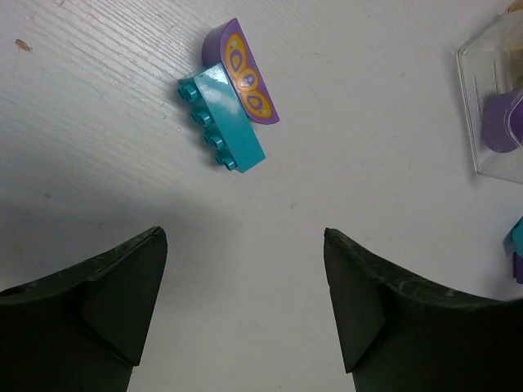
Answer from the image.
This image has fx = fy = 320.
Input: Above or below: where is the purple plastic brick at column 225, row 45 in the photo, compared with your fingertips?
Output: above
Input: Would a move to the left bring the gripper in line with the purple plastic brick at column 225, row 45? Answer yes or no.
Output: yes
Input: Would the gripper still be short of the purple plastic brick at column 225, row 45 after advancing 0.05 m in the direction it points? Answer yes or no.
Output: yes
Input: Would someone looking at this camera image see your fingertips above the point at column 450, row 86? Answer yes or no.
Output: no
